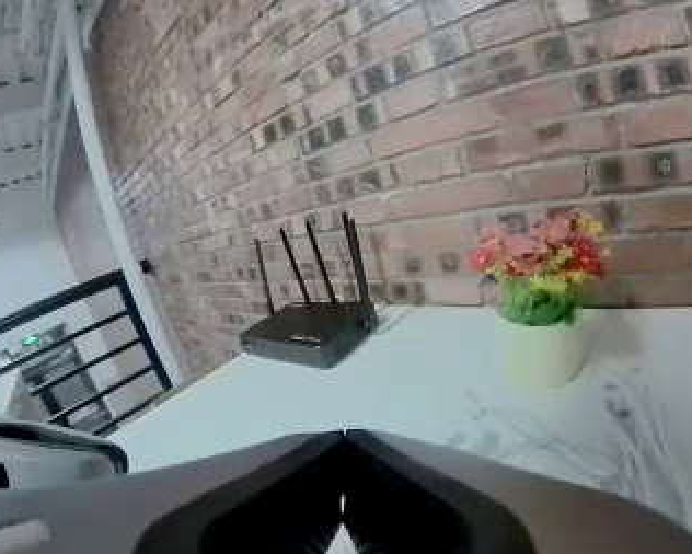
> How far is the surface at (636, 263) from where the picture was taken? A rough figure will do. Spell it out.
Thirty-eight centimetres.
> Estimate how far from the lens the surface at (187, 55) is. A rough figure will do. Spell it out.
Eighty-four centimetres.
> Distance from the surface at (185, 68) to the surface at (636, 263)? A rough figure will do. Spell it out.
One hundred twenty-three centimetres.
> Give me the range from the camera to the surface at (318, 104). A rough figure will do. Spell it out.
Sixty-three centimetres.
